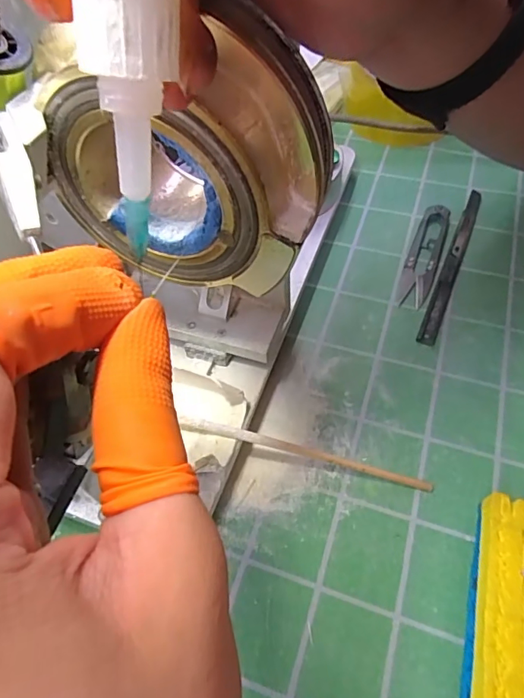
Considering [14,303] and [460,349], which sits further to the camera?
[460,349]

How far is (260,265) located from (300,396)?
0.124 metres

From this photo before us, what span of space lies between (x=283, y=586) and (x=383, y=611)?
1.91 inches

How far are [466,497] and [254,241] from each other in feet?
0.596

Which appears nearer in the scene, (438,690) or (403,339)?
(438,690)

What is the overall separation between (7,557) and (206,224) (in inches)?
5.50

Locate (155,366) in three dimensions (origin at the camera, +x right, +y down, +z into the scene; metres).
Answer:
(-0.027, 0.004, 0.119)

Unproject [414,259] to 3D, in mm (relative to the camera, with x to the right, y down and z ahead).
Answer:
(114, -67, 351)

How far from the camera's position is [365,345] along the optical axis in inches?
12.41

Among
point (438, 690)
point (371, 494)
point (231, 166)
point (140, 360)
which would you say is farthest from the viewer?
point (371, 494)

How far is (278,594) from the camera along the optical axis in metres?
0.232

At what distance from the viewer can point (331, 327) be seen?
1.066 ft

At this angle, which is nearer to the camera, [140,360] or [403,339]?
[140,360]

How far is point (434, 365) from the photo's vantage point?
303 mm

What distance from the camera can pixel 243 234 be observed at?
18.2cm

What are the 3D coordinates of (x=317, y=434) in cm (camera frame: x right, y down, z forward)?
(3.3, 5.1, 28.1)

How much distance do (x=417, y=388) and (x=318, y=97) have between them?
0.612 feet

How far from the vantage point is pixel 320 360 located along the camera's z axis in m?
0.310

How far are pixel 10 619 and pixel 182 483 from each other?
4.1 cm

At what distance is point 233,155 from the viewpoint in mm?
155

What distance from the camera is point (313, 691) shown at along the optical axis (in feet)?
0.686

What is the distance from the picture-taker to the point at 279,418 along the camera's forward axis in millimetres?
288

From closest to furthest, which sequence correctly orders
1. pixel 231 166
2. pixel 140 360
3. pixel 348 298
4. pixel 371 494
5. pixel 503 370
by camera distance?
1. pixel 140 360
2. pixel 231 166
3. pixel 371 494
4. pixel 503 370
5. pixel 348 298
